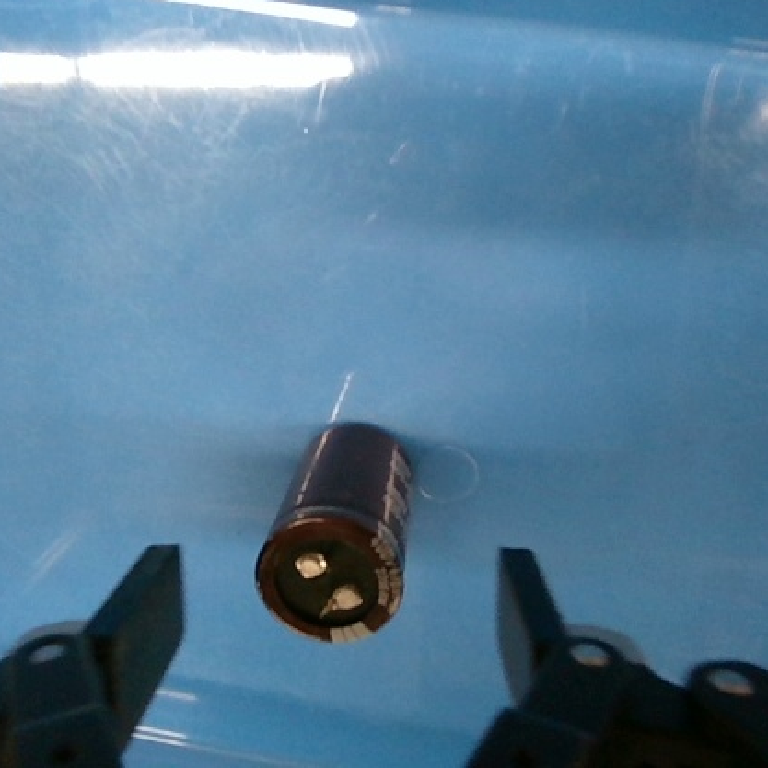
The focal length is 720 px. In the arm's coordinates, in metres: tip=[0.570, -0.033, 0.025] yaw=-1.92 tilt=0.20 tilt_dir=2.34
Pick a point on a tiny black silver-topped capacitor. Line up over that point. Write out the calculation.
Tiny black silver-topped capacitor: at (330, 564)
Where the gripper would land: (338, 603)
Error right in the picture ≈ 0.001 m
Error up in the picture ≈ 0.021 m
Picture right, in the arm's axes = (cos(yaw), sin(yaw)) = (cos(-1.92), sin(-1.92)) = (-0.342, -0.940)
Picture up, in the arm's axes = (-sin(yaw), cos(yaw)) = (0.940, -0.342)
Move = error right × picture right + error up × picture up = 0.001 × (-0.342, -0.940) + 0.021 × (0.940, -0.342) = (0.019, -0.008) m
Target = tip + move = (0.570, -0.033) + (0.019, -0.008) = (0.589, -0.041) m
Distance to move = √(0.019² + (-0.008)²) = 0.021 m
Lined up before moving (within 0.02 m)? 0.021 ≥ 0.02, so no
